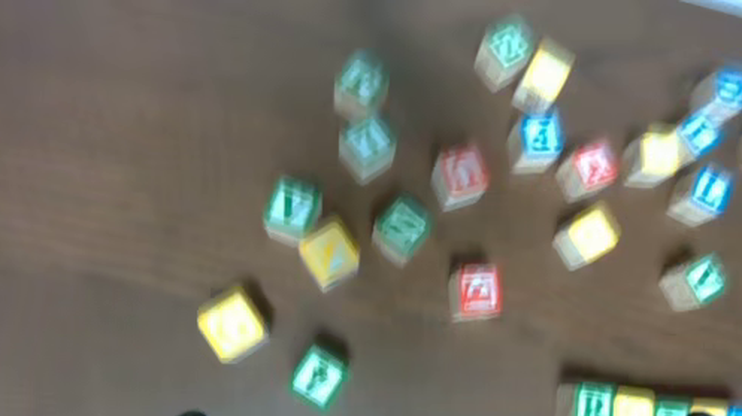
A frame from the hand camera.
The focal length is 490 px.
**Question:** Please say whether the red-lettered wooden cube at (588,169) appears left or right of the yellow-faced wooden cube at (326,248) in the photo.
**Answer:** right

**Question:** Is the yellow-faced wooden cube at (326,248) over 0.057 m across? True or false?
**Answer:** false

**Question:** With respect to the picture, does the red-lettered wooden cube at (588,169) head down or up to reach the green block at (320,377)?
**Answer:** down

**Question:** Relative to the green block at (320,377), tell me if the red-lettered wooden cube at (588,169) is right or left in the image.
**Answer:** right

